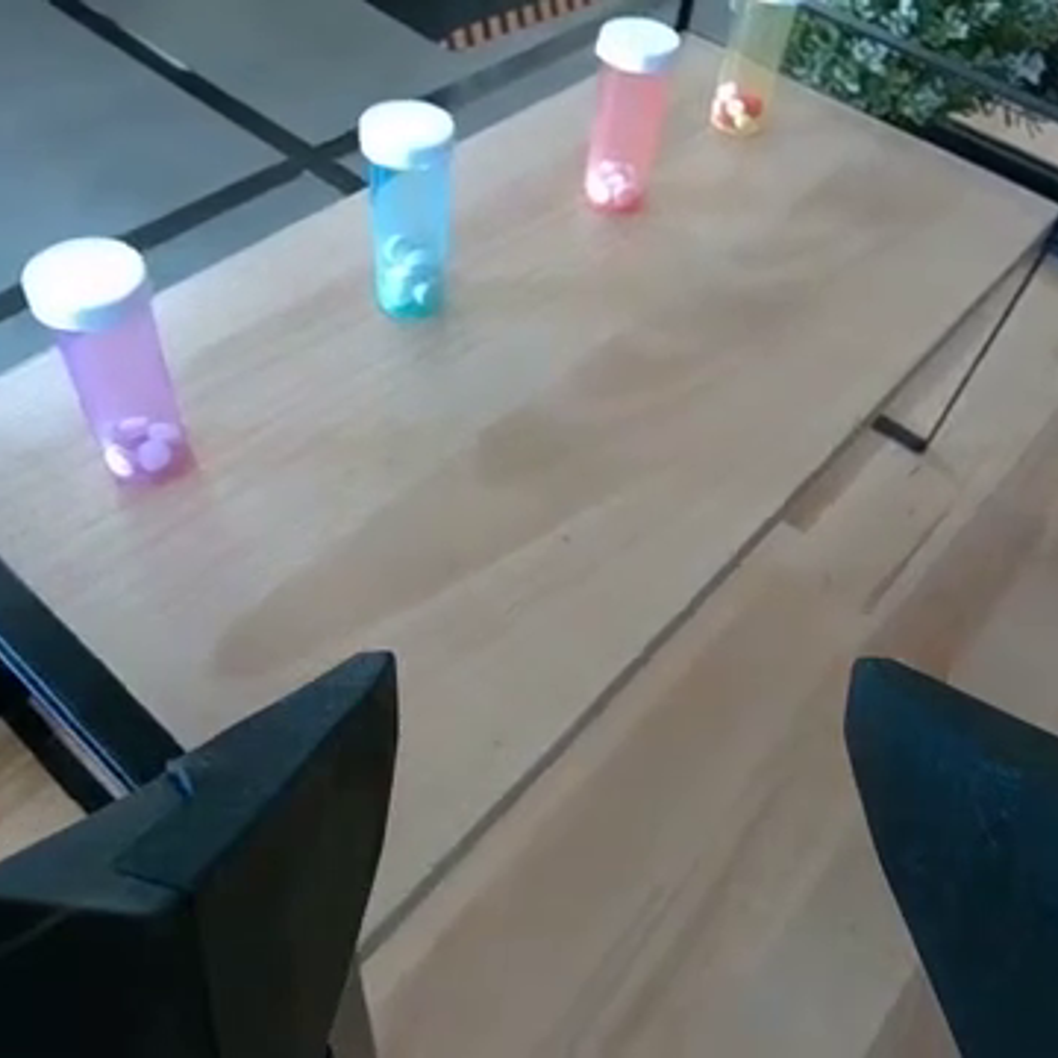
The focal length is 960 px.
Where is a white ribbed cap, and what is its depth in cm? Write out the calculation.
Position in the image: (645, 45)
Endpoints: (598, 45), (680, 45)
Span in pixels = 680 - 598 = 82 px
True span ≈ 2.8 cm
Depth = focal length * true span / span in pixels = 960 * 2.8 / 82 = 32.8 cm
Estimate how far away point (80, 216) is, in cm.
195.8
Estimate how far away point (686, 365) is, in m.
0.31
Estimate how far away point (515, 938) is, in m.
0.33
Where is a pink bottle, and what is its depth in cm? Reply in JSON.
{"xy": [83, 277], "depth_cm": 21.5}
